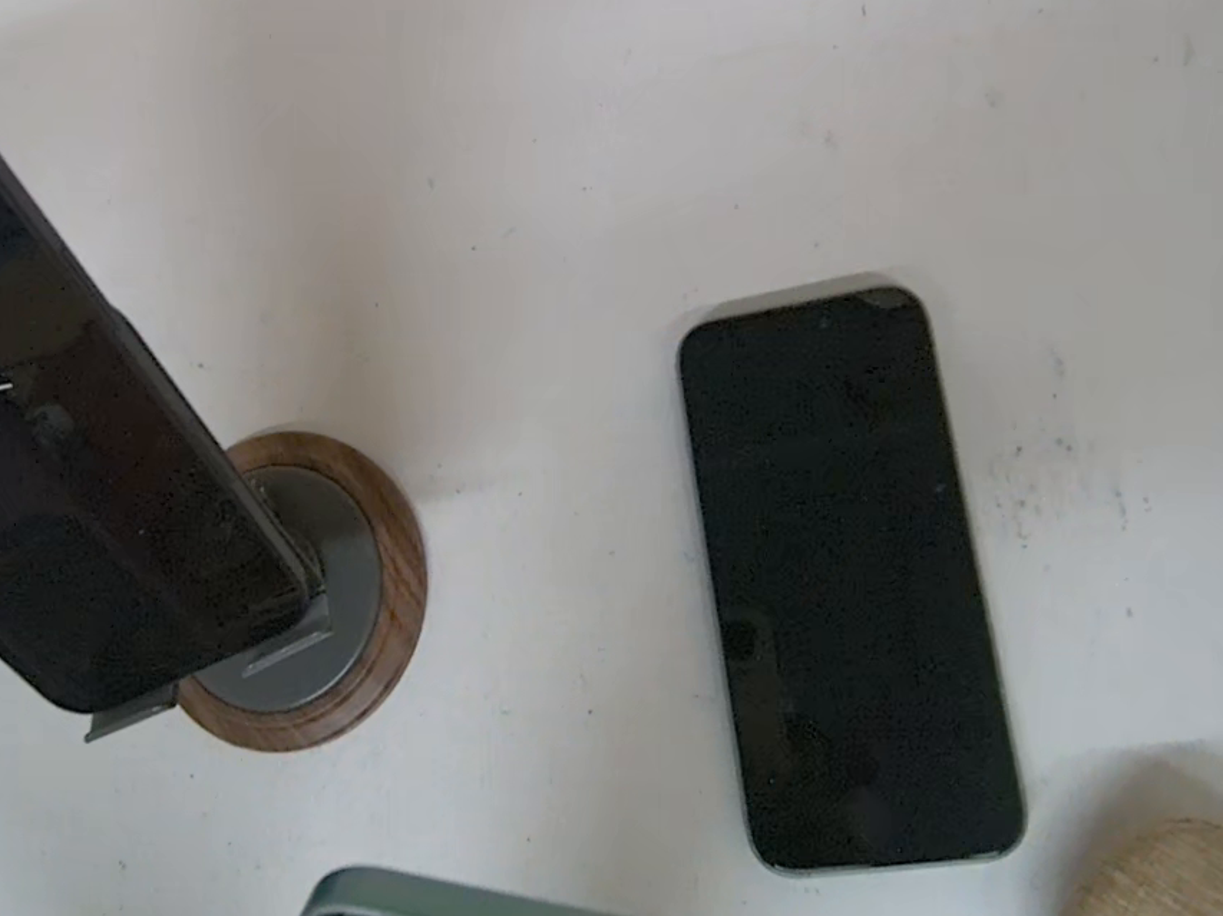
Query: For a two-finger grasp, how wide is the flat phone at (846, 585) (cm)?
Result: 7.0 cm
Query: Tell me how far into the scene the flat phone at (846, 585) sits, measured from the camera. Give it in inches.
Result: 10.4 in
